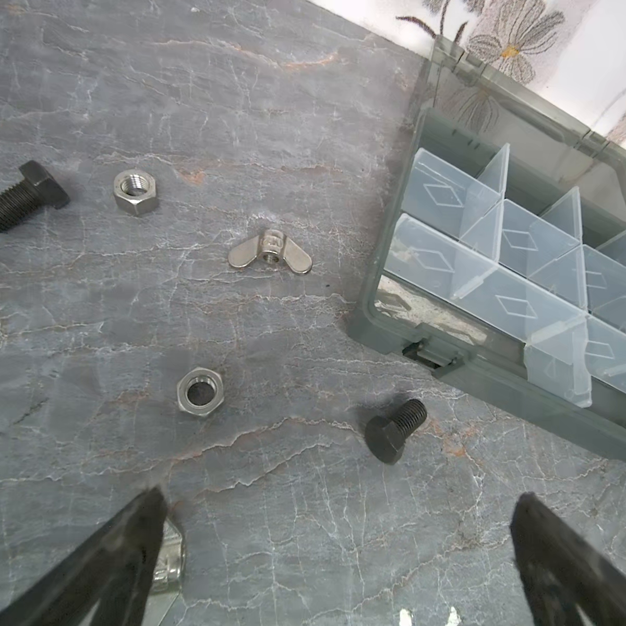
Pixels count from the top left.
Which side of the wing nut is the black screw on in the image, left or right?
1. right
2. left
Answer:
1
Which vertical direction in the frame gets the black screw over to the wing nut?
1. down
2. up
Answer:
2
